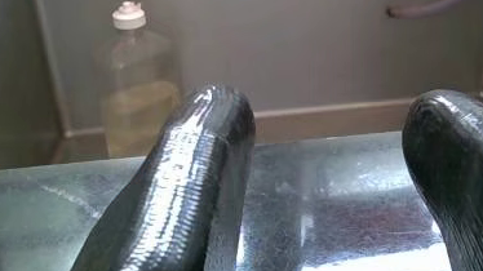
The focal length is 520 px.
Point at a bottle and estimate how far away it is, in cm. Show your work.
Pixel: (142, 94)
Edge pixels: (107, 79), (176, 77)
Apparent span = √((176 − 107)² + (79 − 77)²) = 69 px
Real span ≈ 6.7 cm
Depth = focal length × real span / apparent span = 520 × 6.7 / 69 = 50.5 cm
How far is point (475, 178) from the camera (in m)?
0.073
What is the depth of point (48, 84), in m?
0.527
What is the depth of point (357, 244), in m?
0.114
